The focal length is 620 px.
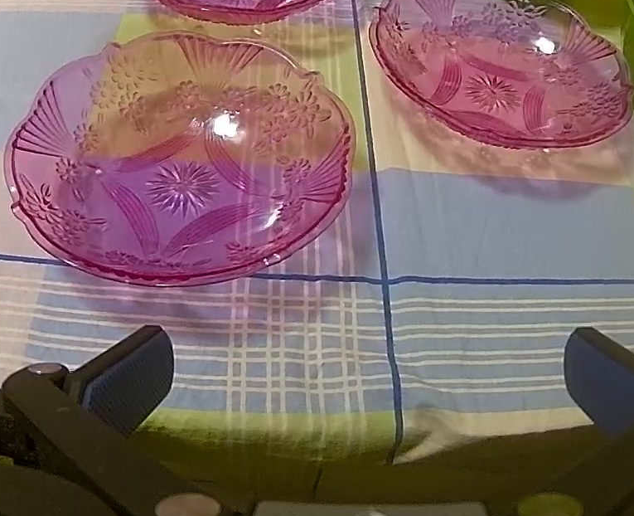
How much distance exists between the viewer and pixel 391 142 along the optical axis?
14.86 inches

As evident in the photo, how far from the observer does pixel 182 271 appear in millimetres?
289

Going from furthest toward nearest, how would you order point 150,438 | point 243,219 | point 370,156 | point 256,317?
point 370,156
point 243,219
point 256,317
point 150,438

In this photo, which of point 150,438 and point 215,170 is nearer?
point 150,438

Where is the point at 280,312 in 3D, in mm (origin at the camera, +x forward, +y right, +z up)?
(305, -18, -27)

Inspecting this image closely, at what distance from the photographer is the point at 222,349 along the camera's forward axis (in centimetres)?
29.1

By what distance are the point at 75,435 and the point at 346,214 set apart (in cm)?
27.4

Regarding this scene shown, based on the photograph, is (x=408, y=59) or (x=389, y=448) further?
(x=408, y=59)

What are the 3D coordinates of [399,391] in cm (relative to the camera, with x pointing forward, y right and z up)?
(28.6, 3.8, -6.3)

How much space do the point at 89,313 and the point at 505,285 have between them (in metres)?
0.217

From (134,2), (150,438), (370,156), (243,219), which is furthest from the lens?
(134,2)

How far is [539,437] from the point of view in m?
0.276

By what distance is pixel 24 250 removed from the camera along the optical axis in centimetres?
31.0

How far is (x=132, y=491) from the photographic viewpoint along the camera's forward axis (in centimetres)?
6.7

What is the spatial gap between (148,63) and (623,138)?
328 millimetres

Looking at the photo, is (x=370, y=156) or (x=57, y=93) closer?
(x=57, y=93)

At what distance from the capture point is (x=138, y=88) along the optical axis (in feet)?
1.177

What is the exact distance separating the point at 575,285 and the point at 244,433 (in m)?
0.194

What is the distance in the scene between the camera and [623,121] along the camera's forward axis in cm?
34.4

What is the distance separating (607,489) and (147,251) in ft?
0.923

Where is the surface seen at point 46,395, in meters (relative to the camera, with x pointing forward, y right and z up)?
(0.088, -0.042, -0.022)

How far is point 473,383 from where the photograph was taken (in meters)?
0.289

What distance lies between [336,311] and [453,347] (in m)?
0.061
